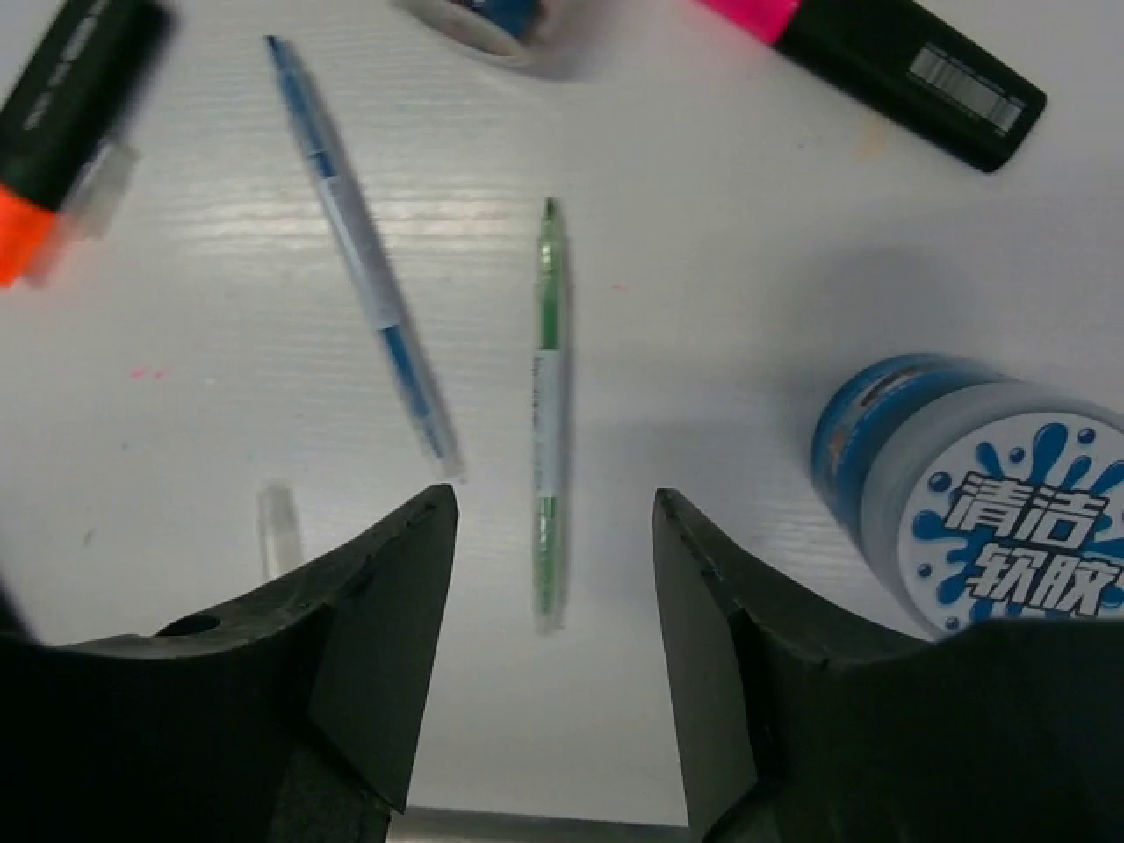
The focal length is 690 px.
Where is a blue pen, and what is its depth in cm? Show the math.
Pixel: (360, 255)
Edge pixels: (277, 37), (452, 476)
Size in pixels = √((452 - 277)² + (476 - 37)²) = 473 px
Real size ≈ 14.6 cm
Distance from the camera = focal length × real size / size in pixels = 690 × 14.6 / 473 = 21.3 cm
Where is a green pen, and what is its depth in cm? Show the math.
Pixel: (548, 406)
Edge pixels: (548, 631), (554, 199)
Size in pixels = √((554 - 548)² + (631 - 199)²) = 432 px
Real size ≈ 14.7 cm
Distance from the camera = focal length × real size / size in pixels = 690 × 14.7 / 432 = 23.5 cm
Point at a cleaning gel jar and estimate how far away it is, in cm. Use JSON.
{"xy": [984, 499], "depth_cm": 15.0}
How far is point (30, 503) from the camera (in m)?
0.25
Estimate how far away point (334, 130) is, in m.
0.21
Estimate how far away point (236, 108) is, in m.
0.21
